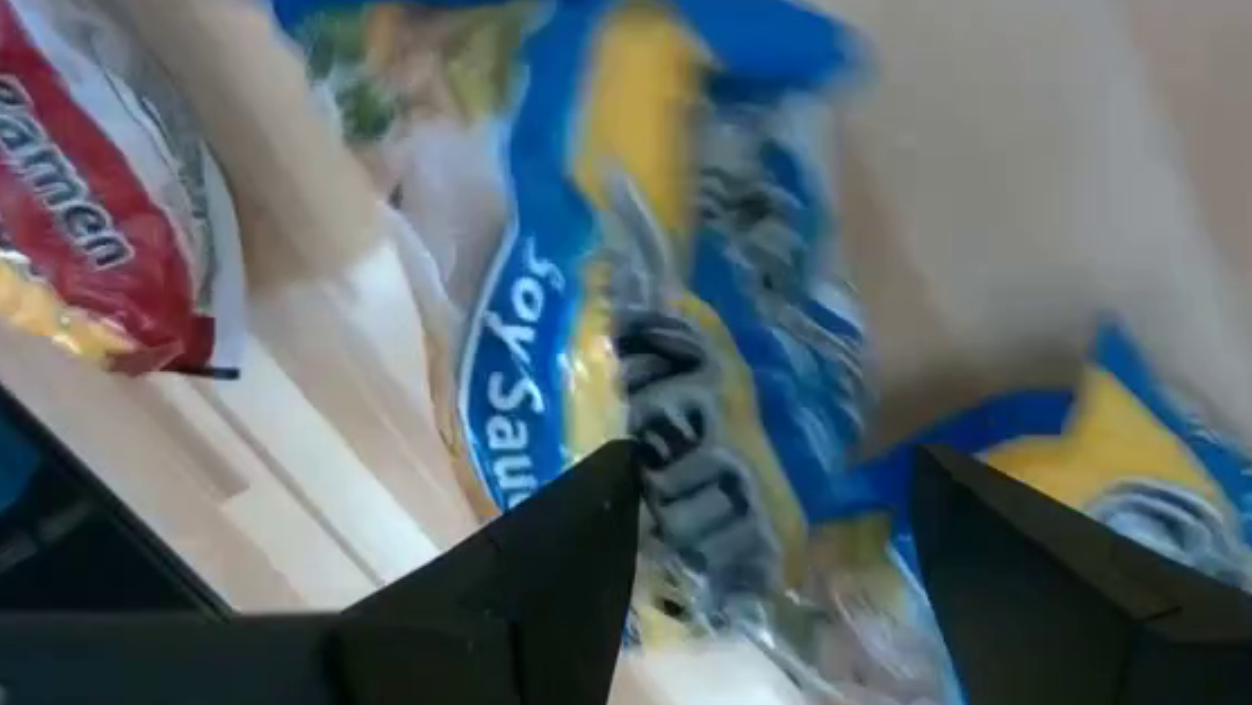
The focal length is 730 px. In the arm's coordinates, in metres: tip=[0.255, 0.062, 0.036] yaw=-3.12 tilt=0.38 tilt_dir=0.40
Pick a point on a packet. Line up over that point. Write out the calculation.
Packet: at (111, 266)
Spot straight below the gripper: (784, 460)
Gap right in the picture ~ -0.129 m
Gap up in the picture ~ 0.018 m
Picture right, in the arm's axes = (cos(yaw), sin(yaw)) = (cos(-3.12), sin(-3.12)) = (-1.000, -0.022)
Picture up, in the arm's axes = (-sin(yaw), cos(yaw)) = (0.022, -1.000)
Move = gap right * picture right + gap up * picture up = -0.129 * (-1.000, -0.022) + 0.018 * (0.022, -1.000) = (0.129, -0.015) m
Goal = tip + move = (0.255, 0.062) + (0.129, -0.015) = (0.384, 0.047) m
Distance to move = sqrt(0.129**2 + (-0.015)**2) = 0.130 m
Lined up before moving (within 0.02 m)? 0.130 >= 0.02, so no
